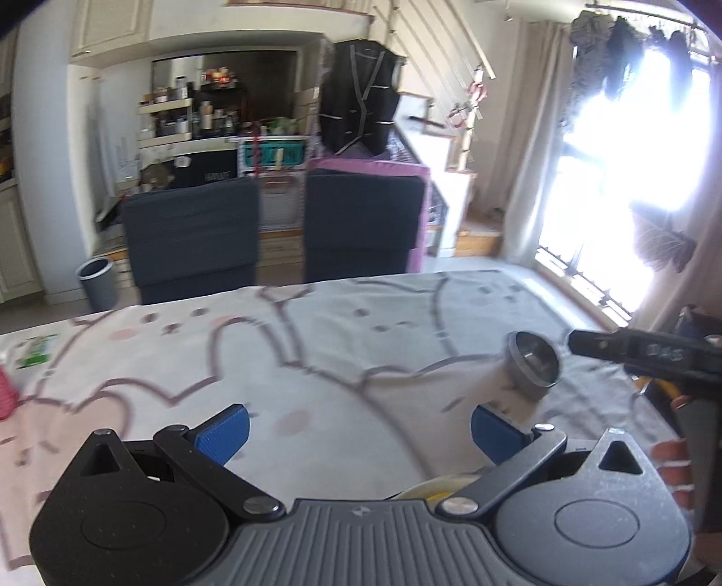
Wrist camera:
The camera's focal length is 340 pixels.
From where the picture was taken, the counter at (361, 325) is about 52.0 centimetres away.
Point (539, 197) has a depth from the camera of 241.5 centimetres.
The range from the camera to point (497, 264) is 263.1 centimetres.
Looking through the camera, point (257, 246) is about 91.6 centimetres away.
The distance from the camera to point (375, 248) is 110.8 centimetres.
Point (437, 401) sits 41.4 centimetres from the camera.
